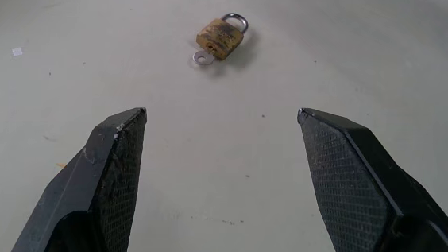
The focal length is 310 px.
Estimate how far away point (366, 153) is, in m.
0.070
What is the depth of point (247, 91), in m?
0.194
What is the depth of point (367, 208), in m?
0.064
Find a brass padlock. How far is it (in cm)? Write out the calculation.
Pixel: (219, 37)
Edge pixels: (206, 26), (231, 51)
Span in the image = √((231 − 206)² + (51 − 26)²) = 35 px
Actual span ≈ 2.5 cm
Distance = focal length × actual span ÷ span in the image = 310 × 2.5 ÷ 35 = 22.1 cm
